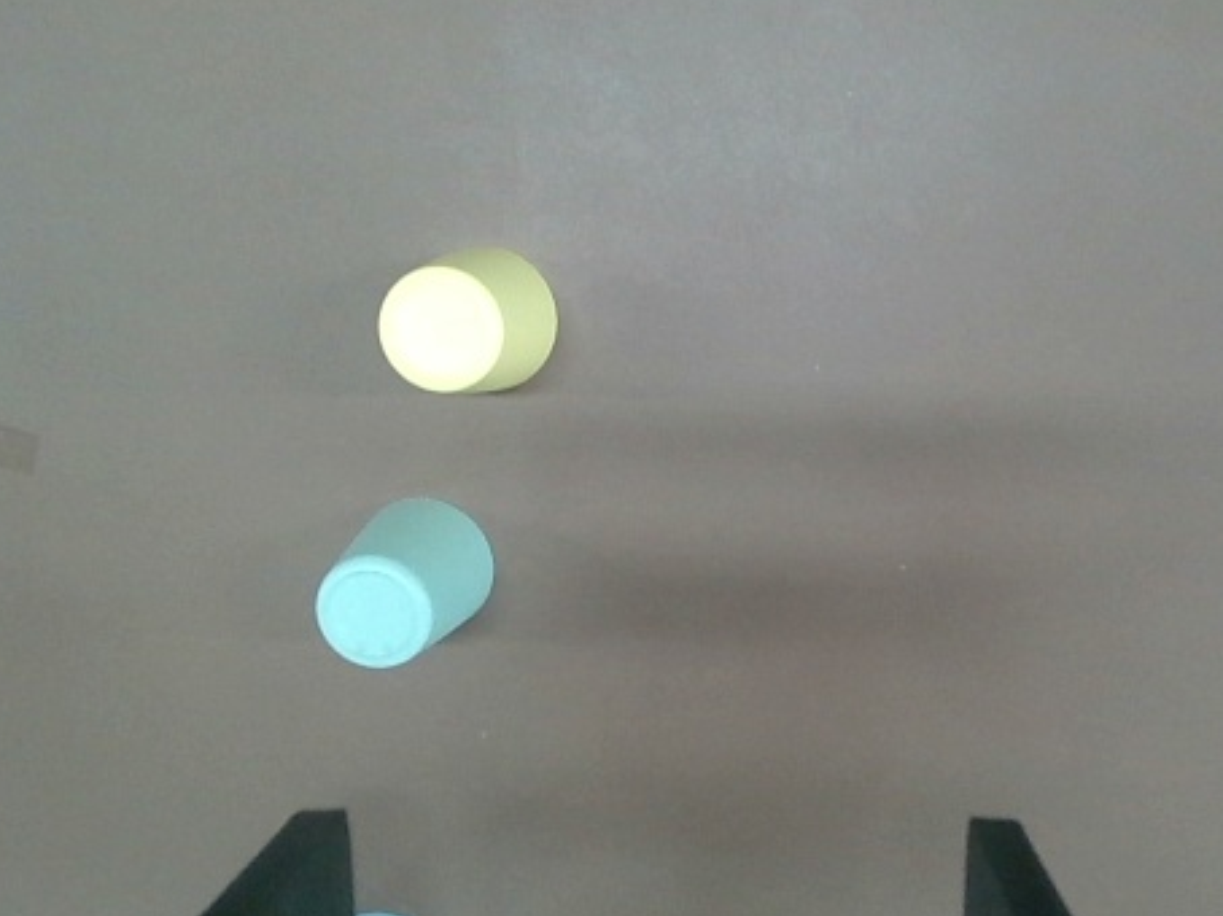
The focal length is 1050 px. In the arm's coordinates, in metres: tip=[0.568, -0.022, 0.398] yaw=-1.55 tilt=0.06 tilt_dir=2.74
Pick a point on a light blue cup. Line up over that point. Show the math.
Light blue cup: pixel (413, 577)
Where the gripper would land: (730, 447)
Gap right in the image ≈ -0.149 m
Gap up in the image ≈ -0.049 m
Image right, in the arm's axes = (cos(yaw), sin(yaw)) = (cos(-1.55), sin(-1.55)) = (0.021, -1.000)
Image up, in the arm's axes = (-sin(yaw), cos(yaw)) = (1.000, 0.021)
Move = gap right * image right + gap up * image up = -0.149 * (0.021, -1.000) + (-0.049) * (1.000, 0.021) = (-0.052, 0.148) m
New position = tip + move = (0.568, -0.022) + (-0.052, 0.148) = (0.516, 0.126) m
Distance to move = sqrt((-0.052)^2 + 0.148^2) = 0.157 m
Lined up already (within 0.02 m)? 0.157 >= 0.02, so no
